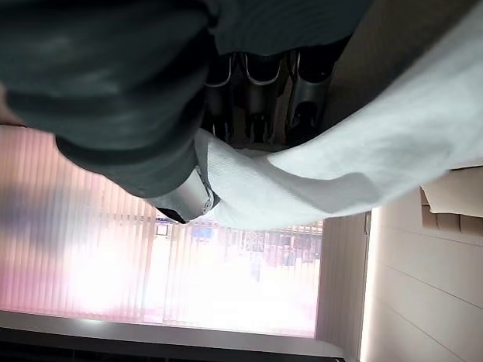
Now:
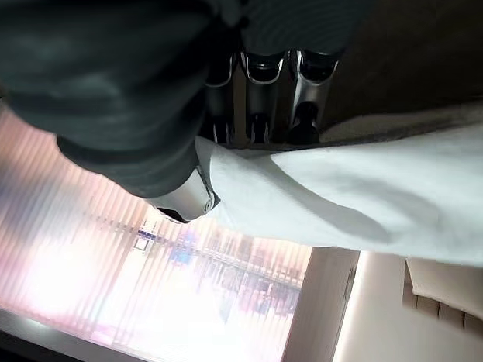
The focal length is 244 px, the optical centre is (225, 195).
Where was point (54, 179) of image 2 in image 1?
[62, 187]
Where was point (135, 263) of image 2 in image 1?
[162, 249]
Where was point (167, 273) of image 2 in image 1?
[193, 250]
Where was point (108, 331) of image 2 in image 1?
[156, 312]
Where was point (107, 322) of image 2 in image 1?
[153, 304]
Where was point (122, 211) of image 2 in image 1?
[135, 204]
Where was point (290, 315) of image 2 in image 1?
[317, 260]
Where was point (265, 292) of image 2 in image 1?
[289, 245]
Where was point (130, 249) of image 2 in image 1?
[153, 237]
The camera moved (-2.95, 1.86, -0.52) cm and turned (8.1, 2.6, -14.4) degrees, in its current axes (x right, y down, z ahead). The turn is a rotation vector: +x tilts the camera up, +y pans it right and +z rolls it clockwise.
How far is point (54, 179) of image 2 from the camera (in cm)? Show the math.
Match in image 1: (62, 187)
Lens distortion: small
Corrected for the turn = (62, 187) rotated by (-8.1, -2.6, 14.4) degrees = (50, 179)
Shift in x = 50 - 54 = -4 px, too small to triangulate
Depth: about 158.4 cm
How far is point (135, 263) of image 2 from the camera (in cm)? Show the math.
Match in image 1: (162, 249)
Lens distortion: small
Corrected for the turn = (162, 249) rotated by (-8.1, -2.6, 14.4) degrees = (131, 267)
Shift in x = 131 - 135 = -4 px, too small to triangulate
Depth: about 155.0 cm
